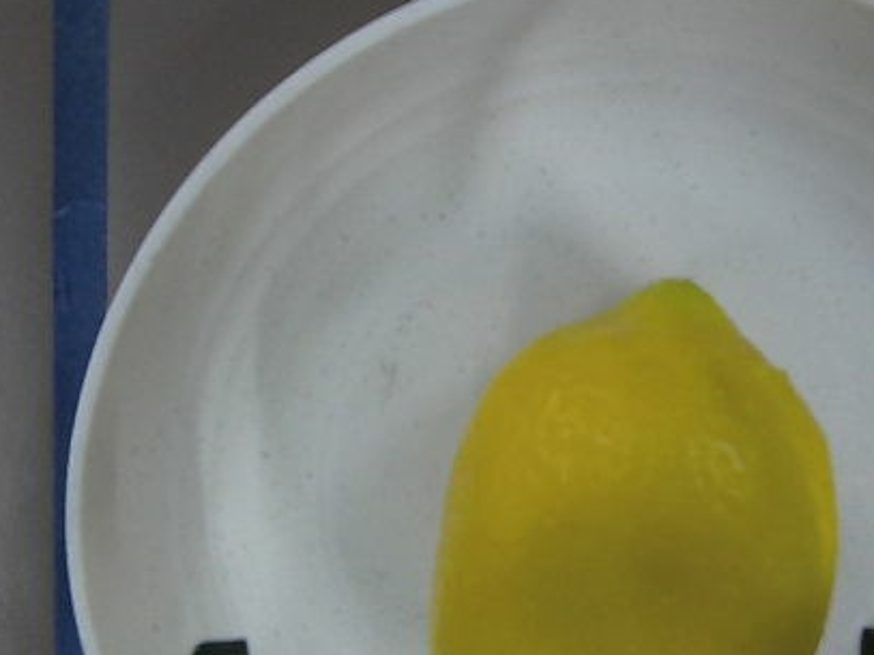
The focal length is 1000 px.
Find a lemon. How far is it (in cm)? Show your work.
Pixel: (638, 552)
Endpoints: (439, 545), (838, 545)
Size in pixels = 838 - 439 = 399 px
Physical size ~ 5.9 cm
Depth = focal length * physical size / size in pixels = 1000 * 5.9 / 399 = 14.8 cm
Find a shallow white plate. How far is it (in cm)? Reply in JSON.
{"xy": [321, 318], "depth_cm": 18.5}
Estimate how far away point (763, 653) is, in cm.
13.6
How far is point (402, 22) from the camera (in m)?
0.154
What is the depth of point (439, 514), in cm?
19.4
